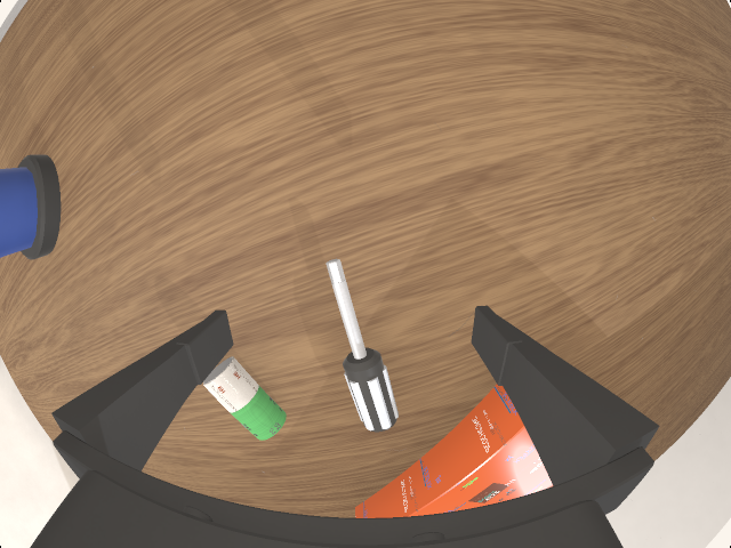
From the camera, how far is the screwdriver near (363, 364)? Roughly 5.4 in.
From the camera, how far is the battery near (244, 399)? Roughly 5.5 in.
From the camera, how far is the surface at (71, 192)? Roughly 4.9 in.
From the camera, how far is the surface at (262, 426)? Roughly 5.6 in.
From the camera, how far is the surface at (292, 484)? Roughly 7.7 in.
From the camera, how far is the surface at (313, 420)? Roughly 6.8 in.
